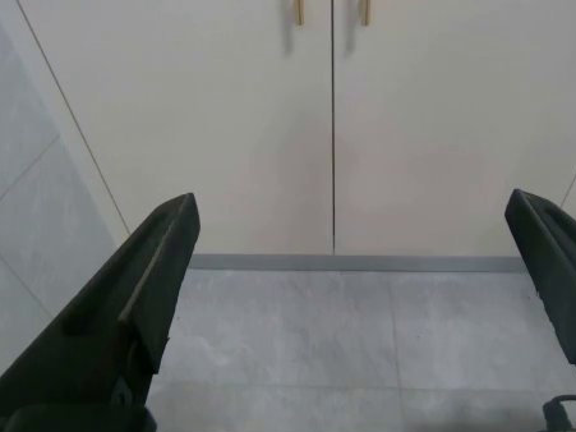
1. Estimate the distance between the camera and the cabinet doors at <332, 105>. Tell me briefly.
Looks like 0.652 meters.
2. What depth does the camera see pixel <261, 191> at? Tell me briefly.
0.787 meters.
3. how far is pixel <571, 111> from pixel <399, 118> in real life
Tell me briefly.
Estimated: 0.271 meters.
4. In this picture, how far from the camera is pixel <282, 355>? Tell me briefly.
It's 0.864 meters away.
